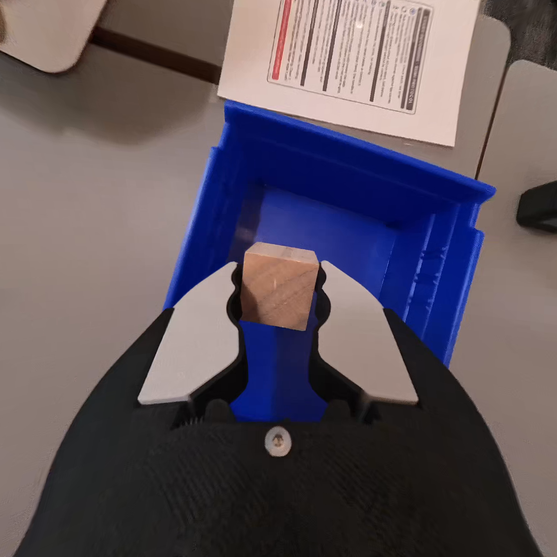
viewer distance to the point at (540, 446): 12.4in
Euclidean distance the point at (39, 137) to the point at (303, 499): 15.2in
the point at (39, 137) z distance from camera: 9.9in
